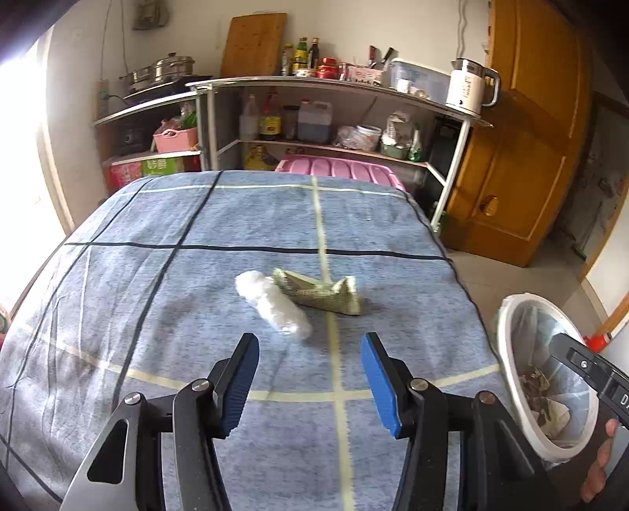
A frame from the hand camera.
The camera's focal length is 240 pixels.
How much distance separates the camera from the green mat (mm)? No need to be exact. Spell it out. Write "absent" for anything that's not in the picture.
absent
Give the pixel coordinates of a flattened greenish carton. Write "absent" for anything that's not in the picture.
322,293
Find a white crumpled wrapper and give the pixel. Write "absent" for anything that's not in the picture.
273,304
